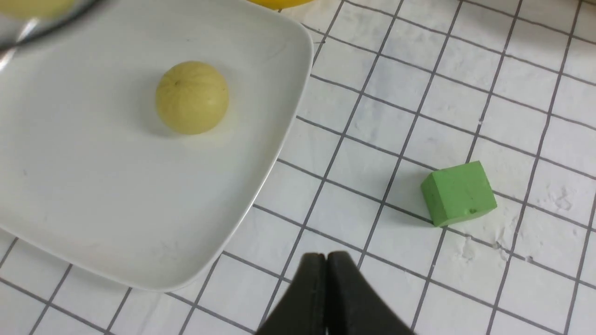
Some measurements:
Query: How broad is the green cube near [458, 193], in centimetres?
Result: That'd be about 4.5 centimetres.
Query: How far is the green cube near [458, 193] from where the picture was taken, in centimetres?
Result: Maybe 28.4 centimetres.
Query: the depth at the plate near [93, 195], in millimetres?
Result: 321 millimetres, roughly.
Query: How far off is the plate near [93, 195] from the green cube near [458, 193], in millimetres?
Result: Close to 266 millimetres.
